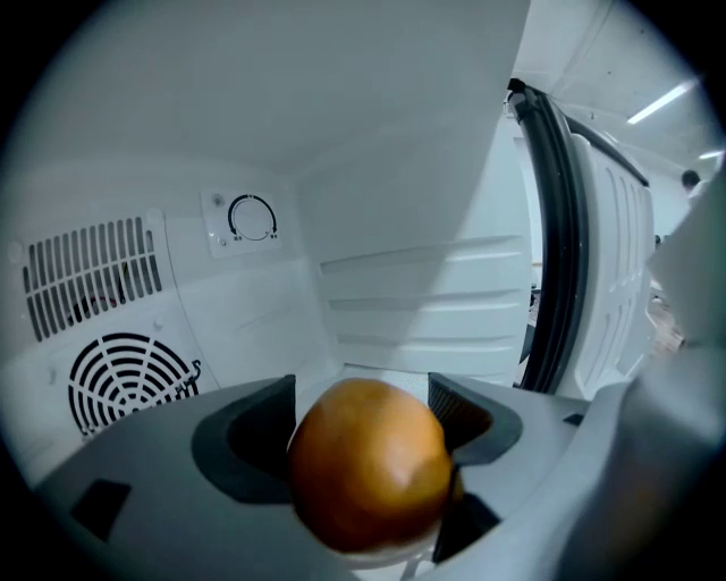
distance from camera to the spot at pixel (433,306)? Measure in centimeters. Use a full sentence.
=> The estimated depth of the spot at pixel (433,306) from the camera is 14.0 cm.
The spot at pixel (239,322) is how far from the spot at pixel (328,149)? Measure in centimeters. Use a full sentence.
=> Measured in 3D, the distance from the spot at pixel (328,149) to the spot at pixel (239,322) is 15.4 cm.
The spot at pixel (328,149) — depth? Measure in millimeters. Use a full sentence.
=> The estimated depth of the spot at pixel (328,149) from the camera is 114 mm.
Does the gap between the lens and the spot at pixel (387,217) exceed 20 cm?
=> no
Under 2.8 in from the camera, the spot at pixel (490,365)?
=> no
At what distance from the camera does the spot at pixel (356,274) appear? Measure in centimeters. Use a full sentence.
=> From where the picture was taken, the spot at pixel (356,274) is about 15.9 cm away.
